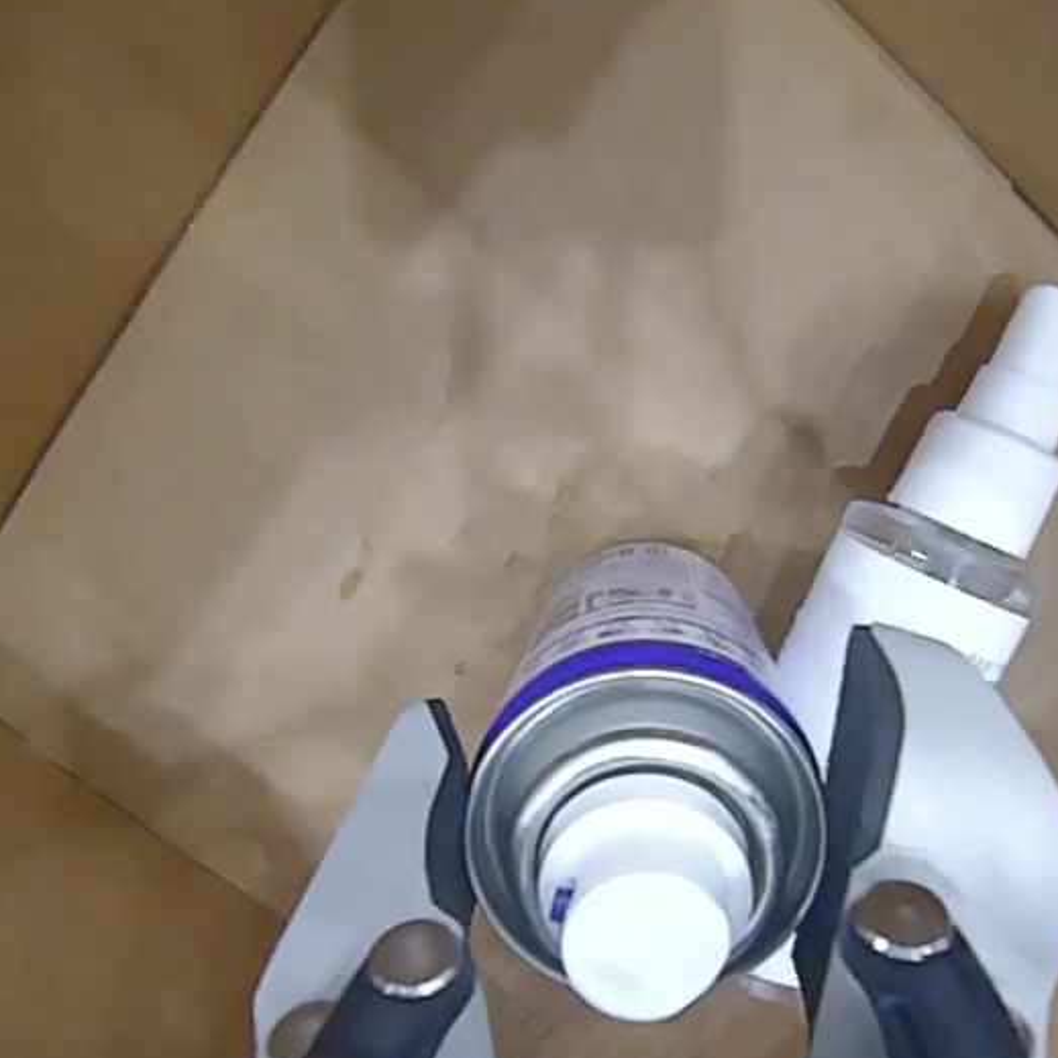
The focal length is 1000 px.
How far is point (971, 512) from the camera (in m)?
0.179
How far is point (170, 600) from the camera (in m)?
0.216
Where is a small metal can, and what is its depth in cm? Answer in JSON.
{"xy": [647, 796], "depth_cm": 9.7}
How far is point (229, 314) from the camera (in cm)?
20.0
